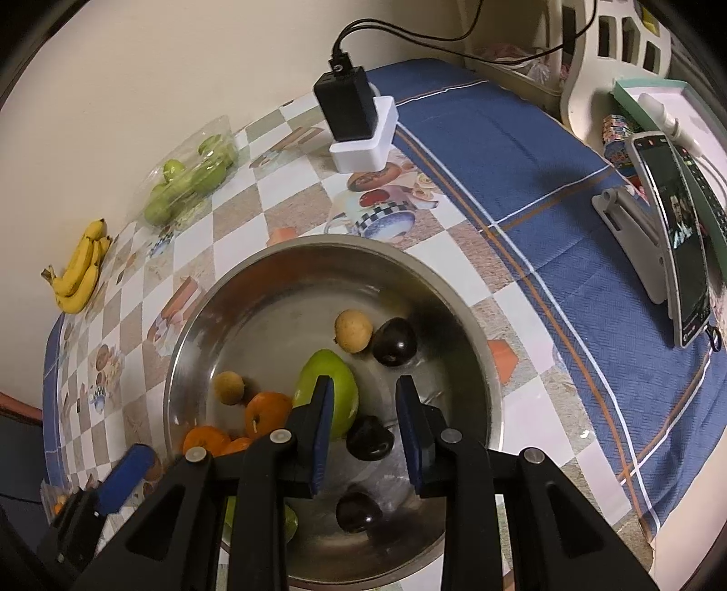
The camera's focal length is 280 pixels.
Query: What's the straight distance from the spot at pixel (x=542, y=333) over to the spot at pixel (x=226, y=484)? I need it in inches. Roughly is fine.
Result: about 7 inches
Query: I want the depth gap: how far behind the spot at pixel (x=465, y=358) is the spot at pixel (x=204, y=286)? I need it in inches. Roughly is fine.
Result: about 4 inches
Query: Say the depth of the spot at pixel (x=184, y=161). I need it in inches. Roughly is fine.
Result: about 13 inches
